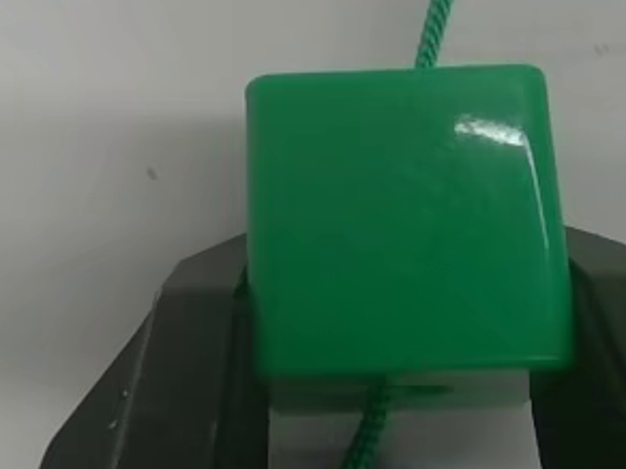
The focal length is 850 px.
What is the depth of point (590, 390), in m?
0.071
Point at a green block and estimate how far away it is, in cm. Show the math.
Pixel: (410, 264)
Endpoints: (250, 245), (562, 231)
Span in the image = √((562 - 250)² + (245 - 231)²) = 312 px
True span ≈ 2.8 cm
Distance = focal length · true span / span in the image = 850 · 2.8 / 312 = 7.6 cm
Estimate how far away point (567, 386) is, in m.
0.077
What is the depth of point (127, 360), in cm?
7.2
